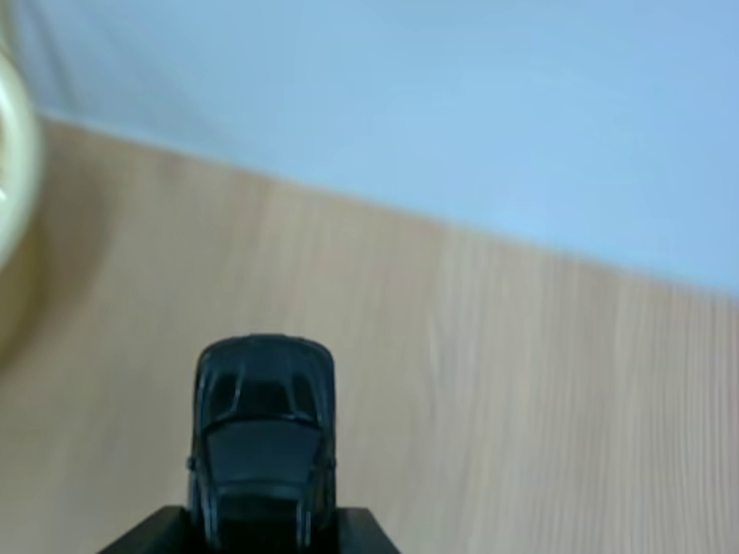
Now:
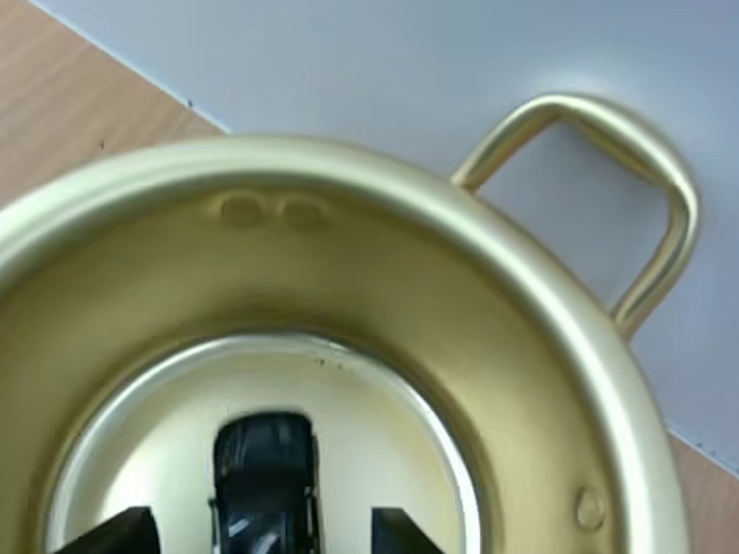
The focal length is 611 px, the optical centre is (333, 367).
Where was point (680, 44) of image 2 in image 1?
out of view
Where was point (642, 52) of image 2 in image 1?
out of view
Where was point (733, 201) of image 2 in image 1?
out of view
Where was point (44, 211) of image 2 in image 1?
out of view
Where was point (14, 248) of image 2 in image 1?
out of view
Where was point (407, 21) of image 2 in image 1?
out of view
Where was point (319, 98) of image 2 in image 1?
out of view
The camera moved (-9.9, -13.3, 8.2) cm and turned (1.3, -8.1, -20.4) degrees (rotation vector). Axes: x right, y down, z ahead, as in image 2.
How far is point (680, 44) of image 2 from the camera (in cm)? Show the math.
Same point in image 1: out of view, so can't triangulate
Estimated depth: about 11.0 cm
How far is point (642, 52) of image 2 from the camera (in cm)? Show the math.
Same point in image 1: out of view, so can't triangulate
Estimated depth: about 11.5 cm
